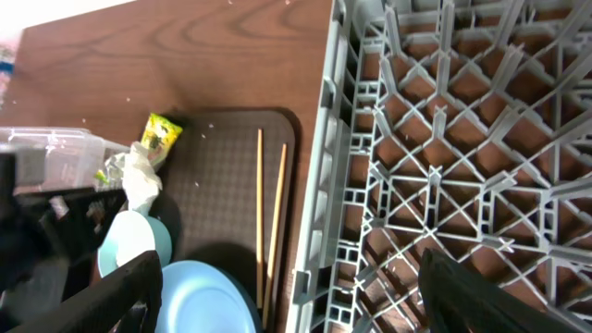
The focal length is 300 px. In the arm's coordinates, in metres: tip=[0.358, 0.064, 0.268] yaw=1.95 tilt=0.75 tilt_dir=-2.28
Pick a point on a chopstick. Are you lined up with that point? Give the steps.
Chopstick: at (284, 148)
Going straight down, the gripper lands at: (390, 245)
Error right in the picture ≈ -0.128 m
Error up in the picture ≈ 0.124 m
Picture right, in the arm's axes = (cos(yaw), sin(yaw)) = (cos(1.95), sin(1.95)) = (-0.370, 0.929)
Picture up, in the arm's axes = (-sin(yaw), cos(yaw)) = (-0.929, -0.370)
Move = error right * picture right + error up * picture up = -0.128 * (-0.370, 0.929) + 0.124 * (-0.929, -0.370) = (-0.068, -0.165) m
New position = tip + move = (0.358, 0.064) + (-0.068, -0.165) = (0.290, -0.101) m
Length of the move = sqrt((-0.068)^2 + (-0.165)^2) = 0.178 m
Lined up (within 0.02 m)? 0.178 >= 0.02, so no
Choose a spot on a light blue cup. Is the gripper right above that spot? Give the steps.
Light blue cup: at (136, 228)
Going straight down, the gripper lands at: (390, 245)
Error right in the picture ≈ -0.369 m
Error up in the picture ≈ 0.019 m
Picture right, in the arm's axes = (cos(yaw), sin(yaw)) = (cos(1.95), sin(1.95)) = (-0.370, 0.929)
Picture up, in the arm's axes = (-sin(yaw), cos(yaw)) = (-0.929, -0.370)
Move = error right * picture right + error up * picture up = -0.369 * (-0.370, 0.929) + 0.019 * (-0.929, -0.370) = (0.119, -0.350) m
New position = tip + move = (0.358, 0.064) + (0.119, -0.350) = (0.477, -0.286) m
Length of the move = sqrt(0.119^2 + (-0.350)^2) = 0.370 m
Lined up (within 0.02 m)? 0.370 >= 0.02, so no
